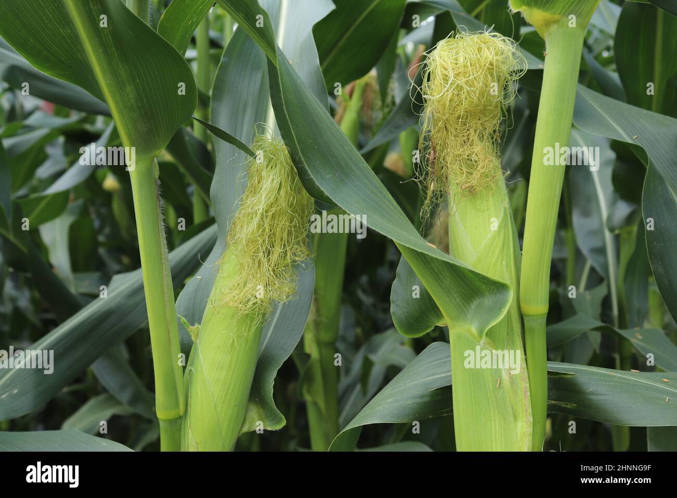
Q1. How far away does the green husk seen at <477, 225> sit from the point where this was shot in inches?
A1. 20.0 in

Q2. Which one is closer to the lens, the stem seen at <547, 204> or point <657, 67>, in this image?
A2. the stem seen at <547, 204>

Q3. Can you tell me whether the pale yellow corn silk seen at <465, 112> or the corn stalk seen at <327, 310> is closer to the camera?
A3. the pale yellow corn silk

Q4. For this image, determine the depth of point <84, 102>. (in inches)
A4. 30.3 in

Q5. Compute the depth of point <25, 144> in camera coordinates. (in inches)
A5. 40.2 in

